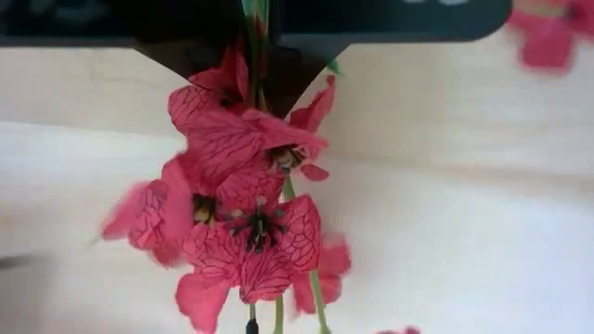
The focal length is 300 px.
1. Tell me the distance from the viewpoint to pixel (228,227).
8.5 centimeters
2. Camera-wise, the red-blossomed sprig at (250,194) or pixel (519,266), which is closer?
The red-blossomed sprig at (250,194)
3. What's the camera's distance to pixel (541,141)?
11.2 centimeters
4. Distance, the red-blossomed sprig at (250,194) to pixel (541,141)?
11.1 centimeters
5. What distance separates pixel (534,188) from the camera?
11.2 centimeters
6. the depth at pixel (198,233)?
8.5 centimeters
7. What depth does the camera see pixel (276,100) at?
8.5 centimeters
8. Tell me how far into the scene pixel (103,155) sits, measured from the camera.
16.8 centimeters
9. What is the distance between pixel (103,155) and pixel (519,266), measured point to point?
20.5 centimeters
